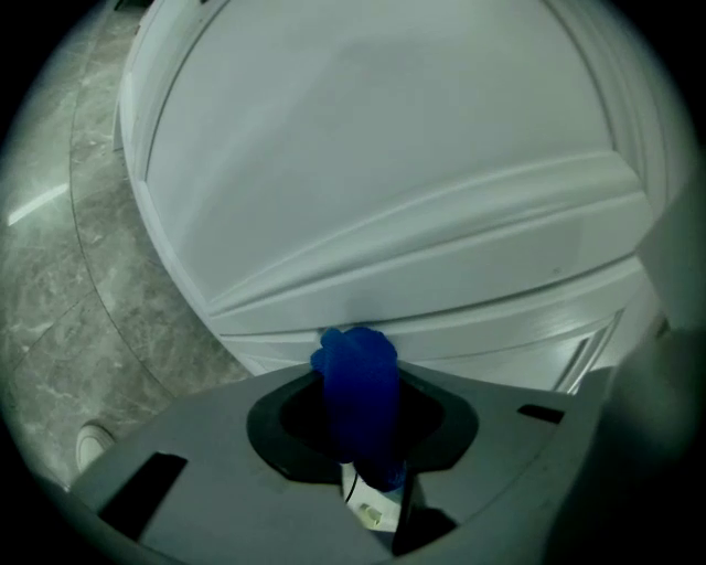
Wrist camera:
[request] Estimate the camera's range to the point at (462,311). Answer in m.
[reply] 0.063 meters
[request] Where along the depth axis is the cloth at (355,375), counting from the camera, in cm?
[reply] 6.9 centimeters
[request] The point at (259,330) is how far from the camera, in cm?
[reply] 13.2 centimeters
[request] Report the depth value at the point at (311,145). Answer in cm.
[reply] 5.0 centimeters
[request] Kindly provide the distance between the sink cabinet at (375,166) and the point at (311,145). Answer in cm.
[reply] 2.6 centimeters
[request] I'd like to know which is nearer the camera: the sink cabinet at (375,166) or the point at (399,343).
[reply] The sink cabinet at (375,166)
